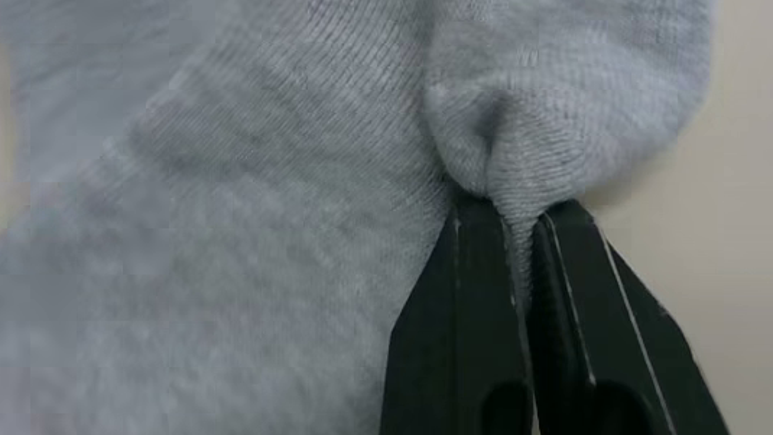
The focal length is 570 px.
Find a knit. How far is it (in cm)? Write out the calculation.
Position in the image: (273, 188)
Opposite edges: (20, 158), (642, 158)
Size in the image = 642 - 20 = 622 px
True size ≈ 10.2 cm
Distance = focal length × true size / size in the image = 570 × 10.2 / 622 = 9.3 cm
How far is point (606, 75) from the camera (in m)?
0.08
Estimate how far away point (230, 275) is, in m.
0.09
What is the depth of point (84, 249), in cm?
8.5
